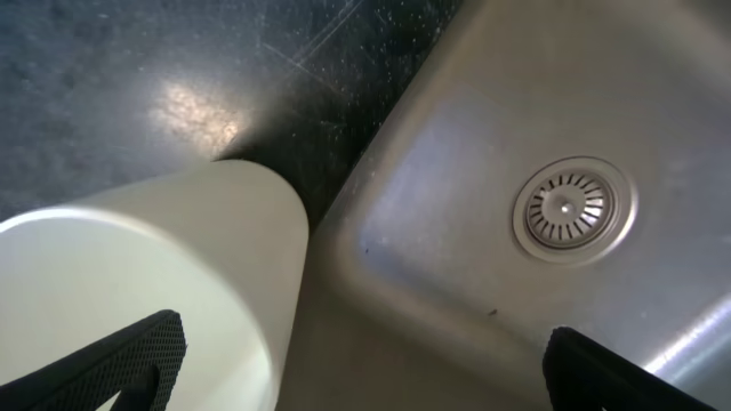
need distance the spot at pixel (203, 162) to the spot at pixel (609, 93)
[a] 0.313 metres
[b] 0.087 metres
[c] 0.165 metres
c
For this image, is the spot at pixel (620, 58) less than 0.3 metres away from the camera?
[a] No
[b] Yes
b
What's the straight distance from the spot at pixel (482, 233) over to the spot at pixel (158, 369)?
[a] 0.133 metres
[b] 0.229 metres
a
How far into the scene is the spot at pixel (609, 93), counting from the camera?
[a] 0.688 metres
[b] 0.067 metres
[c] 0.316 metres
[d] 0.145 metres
d
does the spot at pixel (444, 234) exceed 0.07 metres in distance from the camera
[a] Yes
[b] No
a
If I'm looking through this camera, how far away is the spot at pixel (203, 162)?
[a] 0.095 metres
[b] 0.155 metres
b
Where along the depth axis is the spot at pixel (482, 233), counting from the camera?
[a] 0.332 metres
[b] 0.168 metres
b
